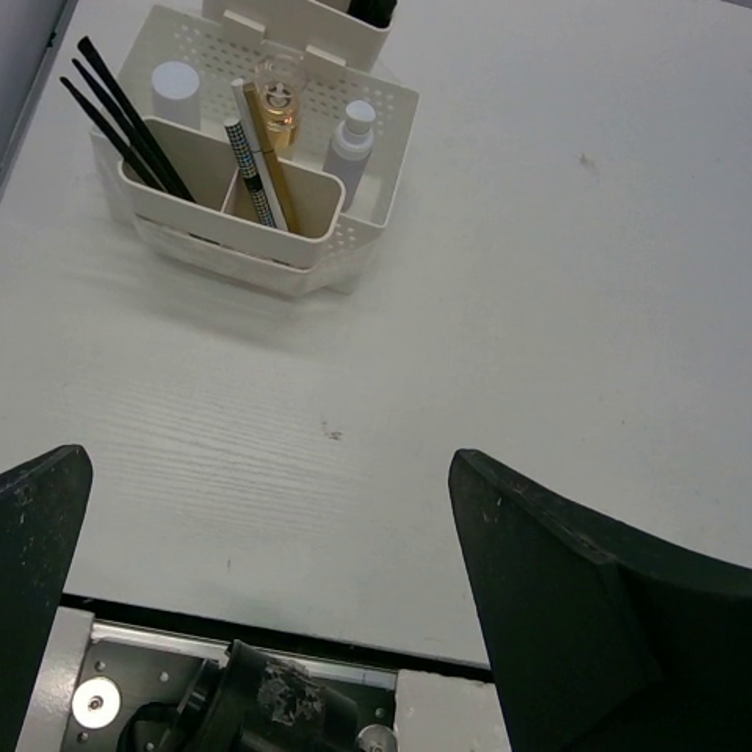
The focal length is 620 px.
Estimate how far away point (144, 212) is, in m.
0.361
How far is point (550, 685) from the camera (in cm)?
9.2
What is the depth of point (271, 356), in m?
0.457
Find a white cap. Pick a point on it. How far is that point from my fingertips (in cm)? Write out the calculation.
Where the fingertips would meet: at (270, 455), depth ≈ 14.9 cm
White cap: at (176, 79), depth ≈ 37.2 cm
Ahead = object depth - fingertip depth = 37.2 - 14.9 = 22.3 cm
Right of the fingertips ≈ -6.6 cm
Down from the fingertips ≈ -20.4 cm
Distance = √(ahead² + right² + down²) = √(22.3² + (-6.6)² + (-20.4)²) = 30.9 cm
